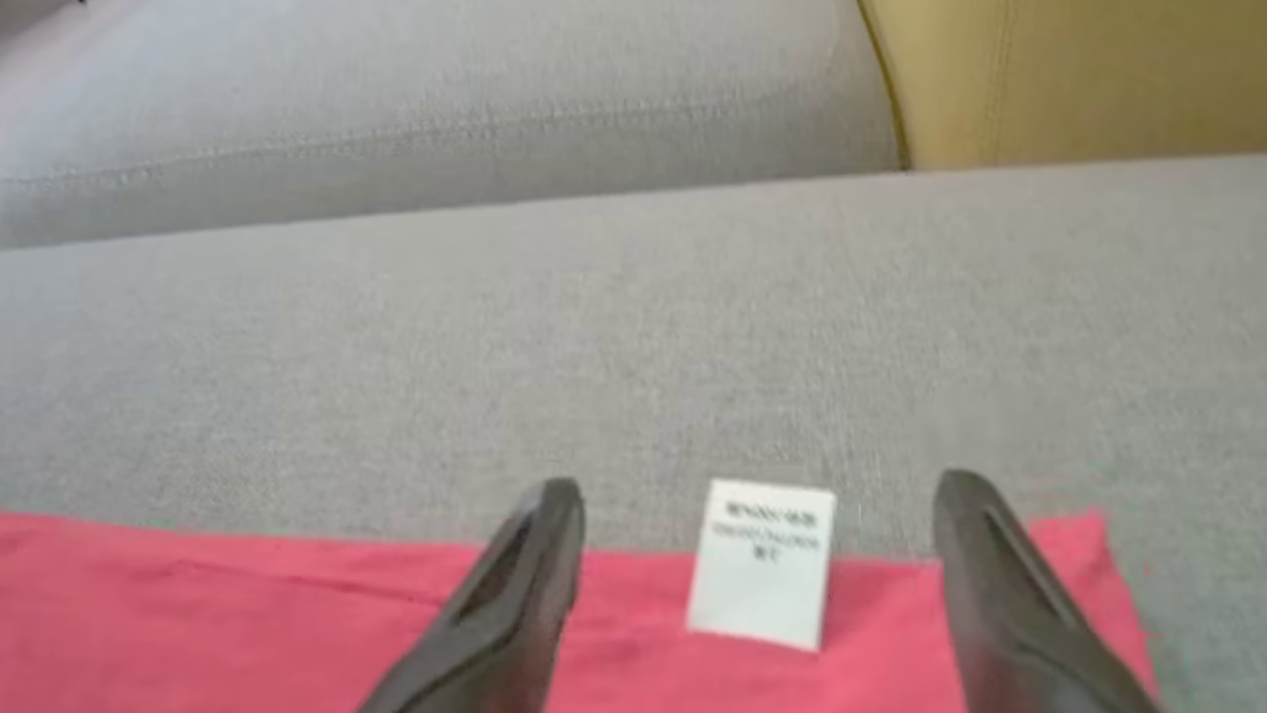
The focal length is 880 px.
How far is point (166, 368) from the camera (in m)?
0.265
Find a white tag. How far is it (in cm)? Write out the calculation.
Pixel: (765, 542)
Endpoints: (697, 556), (826, 572)
Size in the image = √((826 - 697)² + (572 - 556)²) = 130 px
Physical size ≈ 2.8 cm
Depth = focal length · physical size / size in the image = 880 · 2.8 / 130 = 19.0 cm
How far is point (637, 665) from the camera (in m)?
0.172
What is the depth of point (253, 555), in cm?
19.9
